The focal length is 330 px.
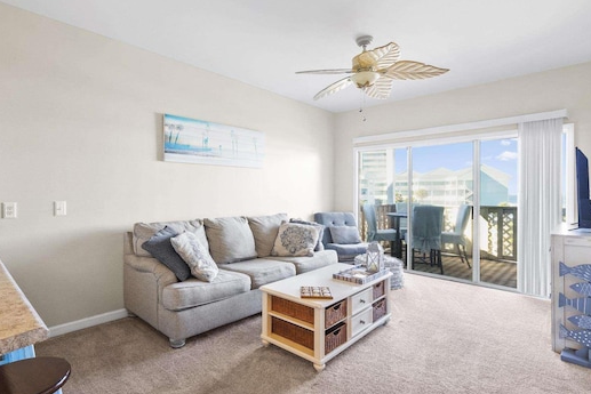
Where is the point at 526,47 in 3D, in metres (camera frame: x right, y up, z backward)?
(2.15, 1.42, -3.23)

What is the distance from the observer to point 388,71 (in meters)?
2.62

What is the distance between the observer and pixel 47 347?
2320 millimetres

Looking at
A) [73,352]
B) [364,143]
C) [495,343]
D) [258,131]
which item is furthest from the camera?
[364,143]

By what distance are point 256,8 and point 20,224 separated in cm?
243

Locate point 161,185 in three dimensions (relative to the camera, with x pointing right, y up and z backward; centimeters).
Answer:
(-137, 12, -321)

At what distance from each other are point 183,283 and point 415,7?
2741 mm

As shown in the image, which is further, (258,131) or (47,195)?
(258,131)

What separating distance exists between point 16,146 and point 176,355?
77.8 inches

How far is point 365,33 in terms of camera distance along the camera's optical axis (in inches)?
112

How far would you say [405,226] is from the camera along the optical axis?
4.95 meters

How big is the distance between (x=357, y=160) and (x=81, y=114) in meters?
3.99

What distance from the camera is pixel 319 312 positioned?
7.24ft

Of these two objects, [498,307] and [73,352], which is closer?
[73,352]

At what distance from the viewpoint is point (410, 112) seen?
4.80 m

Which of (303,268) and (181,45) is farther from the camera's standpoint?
(303,268)

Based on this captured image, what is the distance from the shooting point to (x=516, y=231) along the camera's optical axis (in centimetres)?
414

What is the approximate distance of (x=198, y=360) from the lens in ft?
7.44

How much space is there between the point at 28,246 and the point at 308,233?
2667 mm

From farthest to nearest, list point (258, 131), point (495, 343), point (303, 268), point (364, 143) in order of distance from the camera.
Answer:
point (364, 143), point (258, 131), point (303, 268), point (495, 343)

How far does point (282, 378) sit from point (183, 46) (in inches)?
114

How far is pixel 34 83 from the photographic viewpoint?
236cm

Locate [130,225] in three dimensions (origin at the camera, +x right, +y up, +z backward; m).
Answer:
(-1.57, -0.27, -2.97)
